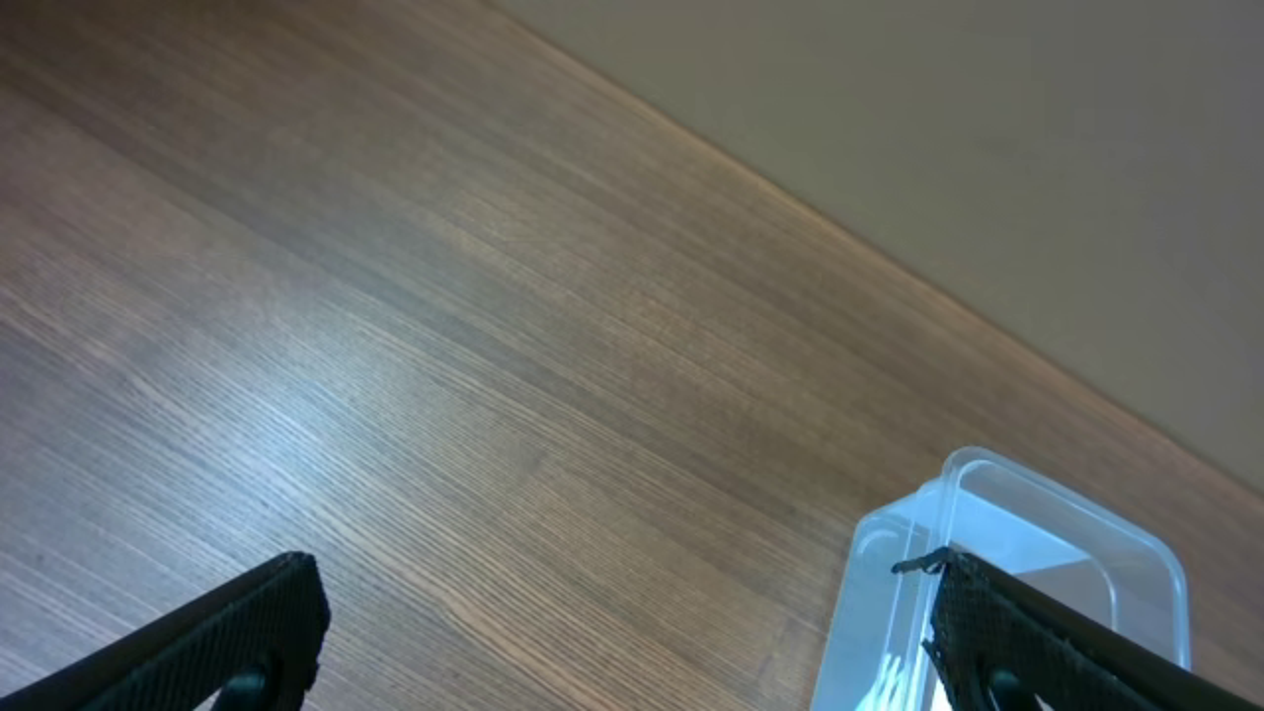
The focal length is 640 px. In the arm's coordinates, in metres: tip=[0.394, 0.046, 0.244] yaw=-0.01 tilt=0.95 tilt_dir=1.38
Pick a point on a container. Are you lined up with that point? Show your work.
Container: at (990, 510)
Where the gripper would land if it went straight down: (505, 652)
Gap right in the image ≈ 0.247 m
Gap up in the image ≈ 0.070 m
Image right, in the arm's axes = (cos(yaw), sin(yaw)) = (cos(-0.01), sin(-0.01)) = (1.000, -0.010)
Image up, in the arm's axes = (-sin(yaw), cos(yaw)) = (0.010, 1.000)
Move = gap right * image right + gap up * image up = 0.247 * (1.000, -0.010) + 0.070 * (0.010, 1.000) = (0.248, 0.068) m
Target = tip + move = (0.394, 0.046) + (0.248, 0.068) = (0.642, 0.114) m
Distance to move = sqrt(0.248^2 + 0.068^2) = 0.257 m
Lined up (within 0.02 m)? 0.257 >= 0.02, so no
